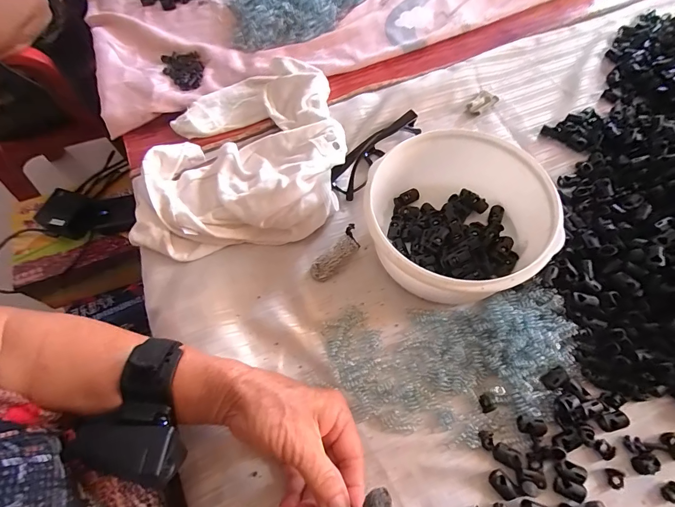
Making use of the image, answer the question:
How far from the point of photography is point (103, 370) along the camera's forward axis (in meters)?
0.26

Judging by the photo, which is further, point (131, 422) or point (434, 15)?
point (434, 15)

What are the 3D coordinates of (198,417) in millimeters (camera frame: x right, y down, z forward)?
(-102, 121, 271)

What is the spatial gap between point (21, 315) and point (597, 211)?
512 millimetres

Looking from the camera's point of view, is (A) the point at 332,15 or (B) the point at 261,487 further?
(A) the point at 332,15

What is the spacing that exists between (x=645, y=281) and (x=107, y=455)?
1.468ft

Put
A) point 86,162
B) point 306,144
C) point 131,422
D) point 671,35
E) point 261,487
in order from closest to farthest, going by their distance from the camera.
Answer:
point 131,422 → point 261,487 → point 306,144 → point 671,35 → point 86,162

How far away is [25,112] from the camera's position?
69.1 centimetres

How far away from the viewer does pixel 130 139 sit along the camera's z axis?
49.2 cm

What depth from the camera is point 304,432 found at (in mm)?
250

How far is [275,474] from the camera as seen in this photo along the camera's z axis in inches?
11.26

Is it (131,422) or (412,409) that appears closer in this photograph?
(131,422)

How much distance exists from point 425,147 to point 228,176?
0.21m

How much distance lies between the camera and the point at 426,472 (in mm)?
292

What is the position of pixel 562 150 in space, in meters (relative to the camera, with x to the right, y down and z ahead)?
(0.258, -0.117, 0.420)

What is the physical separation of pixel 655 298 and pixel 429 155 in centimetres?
23.5

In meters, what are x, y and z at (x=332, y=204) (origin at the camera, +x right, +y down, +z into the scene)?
(-0.005, -0.051, 0.385)

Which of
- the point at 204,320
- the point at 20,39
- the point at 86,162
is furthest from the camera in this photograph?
the point at 86,162

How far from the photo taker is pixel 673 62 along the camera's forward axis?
43.6 centimetres

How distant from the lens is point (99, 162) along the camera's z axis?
997mm

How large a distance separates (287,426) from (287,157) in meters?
0.27

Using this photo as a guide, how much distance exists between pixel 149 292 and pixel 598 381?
42.5 cm

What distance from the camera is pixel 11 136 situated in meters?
0.74
